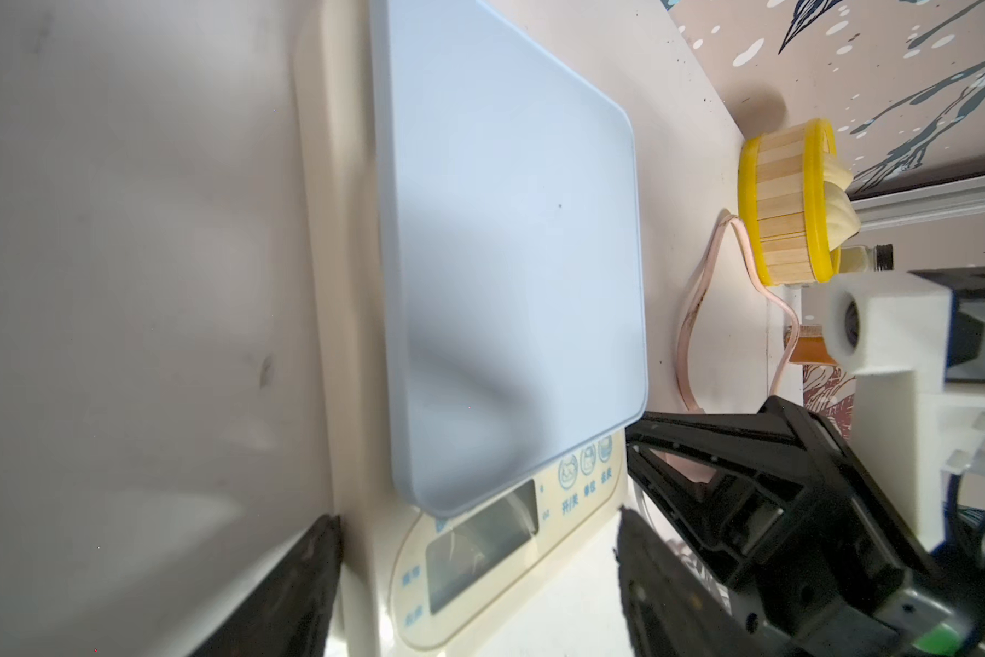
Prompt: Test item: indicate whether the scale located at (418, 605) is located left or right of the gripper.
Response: From the hand's current position, the scale located at (418, 605) is to the left.

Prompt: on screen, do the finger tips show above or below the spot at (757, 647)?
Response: In the photo, the finger tips are above the spot at (757, 647).

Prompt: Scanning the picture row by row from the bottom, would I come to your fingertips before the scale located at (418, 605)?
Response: No.

